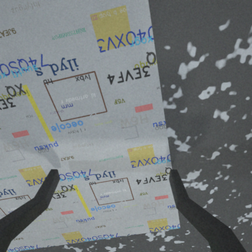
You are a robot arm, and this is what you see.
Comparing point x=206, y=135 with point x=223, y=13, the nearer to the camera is point x=223, y=13.
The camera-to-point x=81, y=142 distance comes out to 15 centimetres.
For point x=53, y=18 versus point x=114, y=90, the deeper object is point x=114, y=90.
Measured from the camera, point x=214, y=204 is 18 centimetres away.
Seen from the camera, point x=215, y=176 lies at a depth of 16 centimetres.
